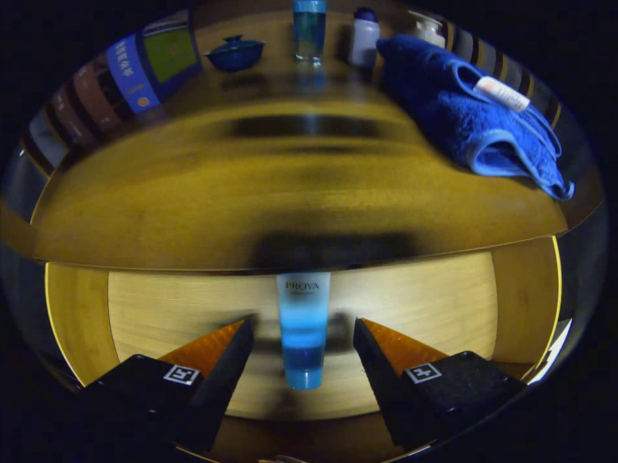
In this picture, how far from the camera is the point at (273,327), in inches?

6.4 in

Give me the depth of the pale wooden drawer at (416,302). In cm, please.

17.0 cm

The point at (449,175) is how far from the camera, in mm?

86 mm

